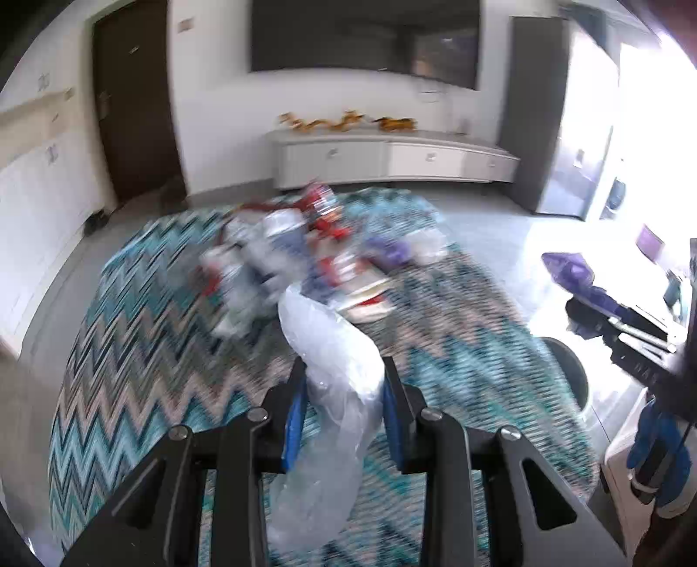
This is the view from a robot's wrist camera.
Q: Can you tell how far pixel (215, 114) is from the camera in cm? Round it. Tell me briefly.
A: Close to 119cm.
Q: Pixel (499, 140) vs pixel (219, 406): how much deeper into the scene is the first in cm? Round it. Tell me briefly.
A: Close to 155cm.
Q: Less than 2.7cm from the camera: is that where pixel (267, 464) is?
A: No.
